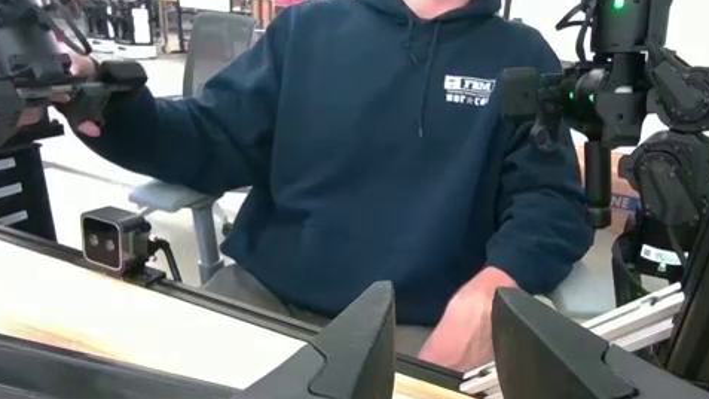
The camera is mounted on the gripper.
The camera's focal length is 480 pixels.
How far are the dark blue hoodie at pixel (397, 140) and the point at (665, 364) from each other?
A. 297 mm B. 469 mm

B

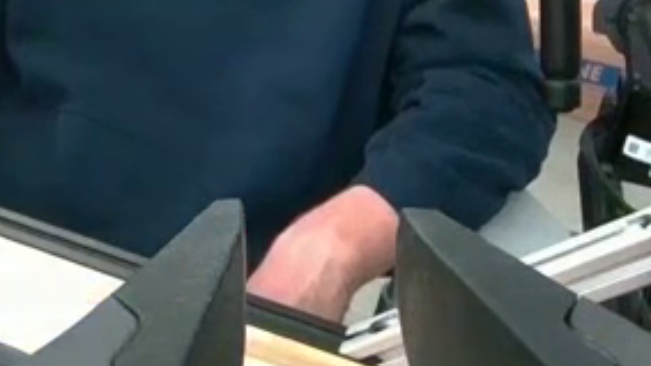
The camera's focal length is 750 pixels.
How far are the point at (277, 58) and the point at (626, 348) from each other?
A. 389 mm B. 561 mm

B

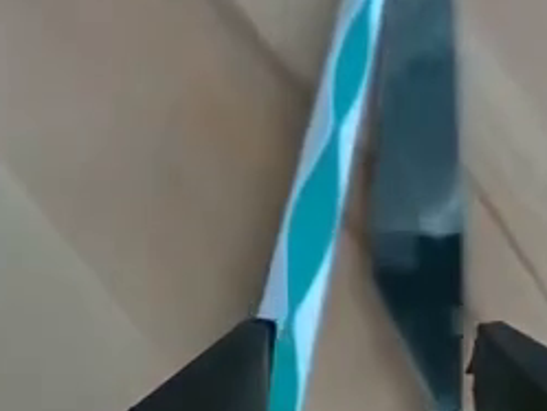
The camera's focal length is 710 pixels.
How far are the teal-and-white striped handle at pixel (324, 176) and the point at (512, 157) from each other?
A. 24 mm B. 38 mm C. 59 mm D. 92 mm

B

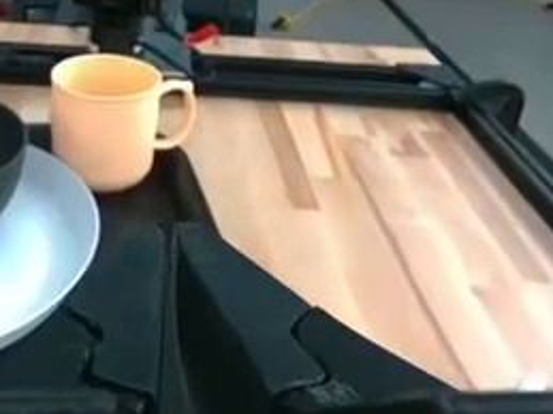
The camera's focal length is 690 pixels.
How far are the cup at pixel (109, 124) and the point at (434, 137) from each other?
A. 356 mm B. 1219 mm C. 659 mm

A

